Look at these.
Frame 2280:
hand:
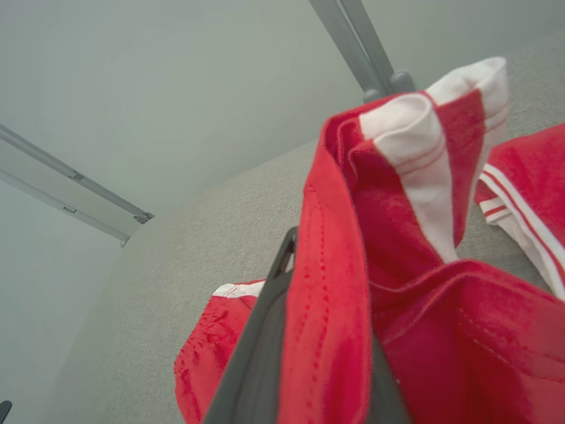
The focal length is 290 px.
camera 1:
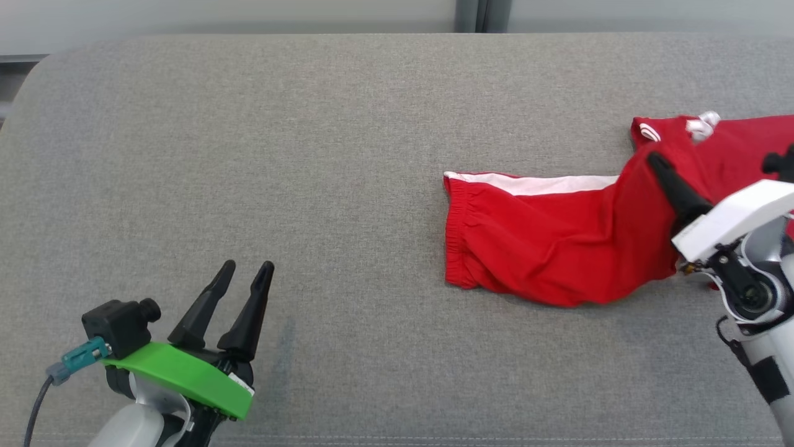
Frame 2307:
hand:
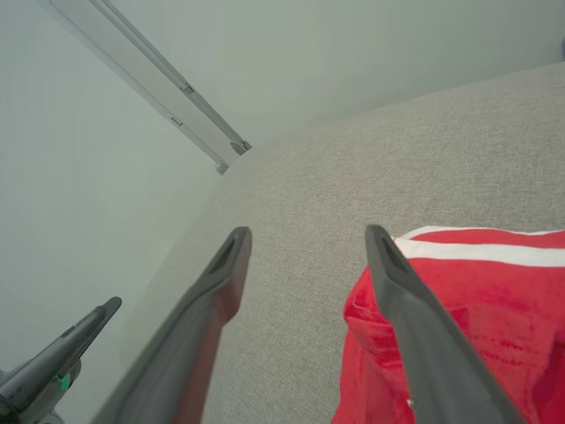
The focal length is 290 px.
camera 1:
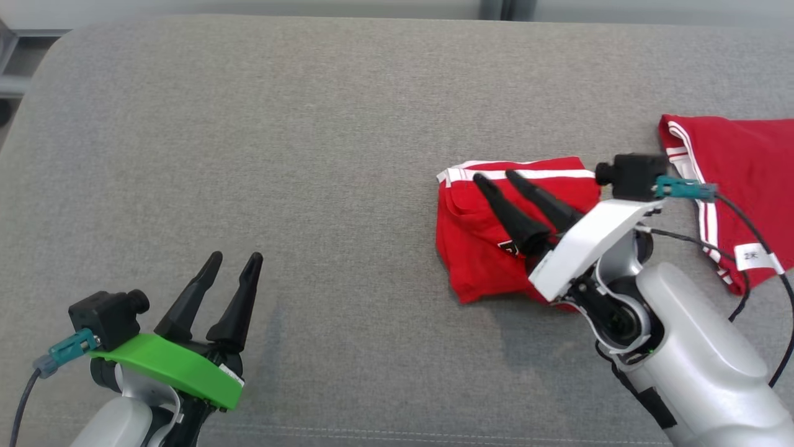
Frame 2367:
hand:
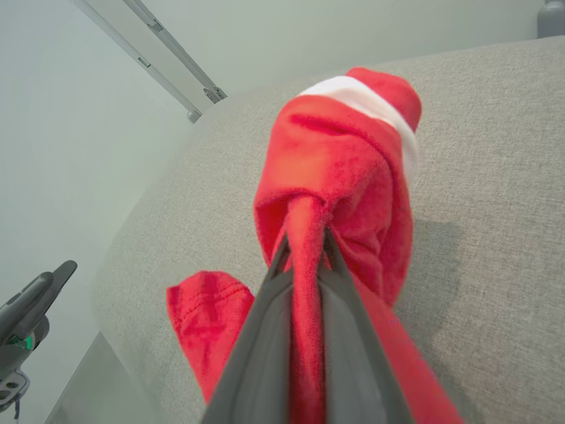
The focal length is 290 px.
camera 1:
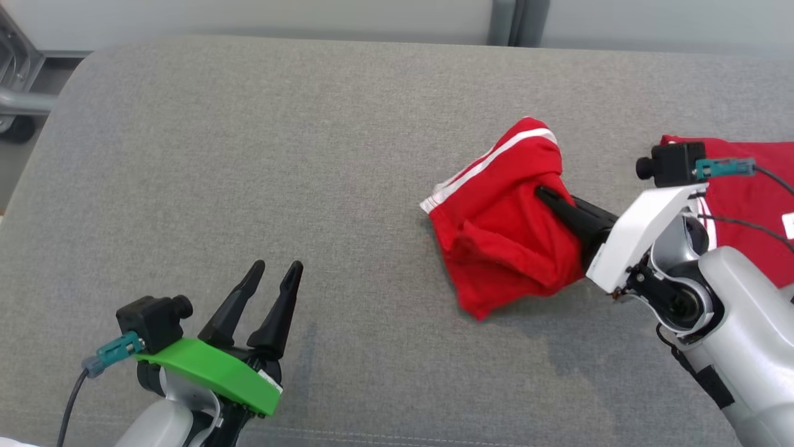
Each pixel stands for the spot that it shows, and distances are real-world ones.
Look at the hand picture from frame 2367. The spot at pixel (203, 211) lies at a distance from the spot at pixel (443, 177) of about 276mm.
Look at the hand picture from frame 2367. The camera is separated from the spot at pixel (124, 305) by 387mm.
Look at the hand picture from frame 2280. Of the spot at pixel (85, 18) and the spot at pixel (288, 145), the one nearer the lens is the spot at pixel (85, 18).
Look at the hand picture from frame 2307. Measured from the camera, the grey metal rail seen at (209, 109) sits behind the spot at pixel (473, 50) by 388mm.
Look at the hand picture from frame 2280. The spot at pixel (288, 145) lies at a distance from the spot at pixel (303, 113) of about 96mm.
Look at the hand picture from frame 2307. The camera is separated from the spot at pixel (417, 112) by 304mm.
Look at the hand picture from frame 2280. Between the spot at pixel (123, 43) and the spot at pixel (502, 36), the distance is 674mm.
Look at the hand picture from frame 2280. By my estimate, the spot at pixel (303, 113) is 635mm from the camera.
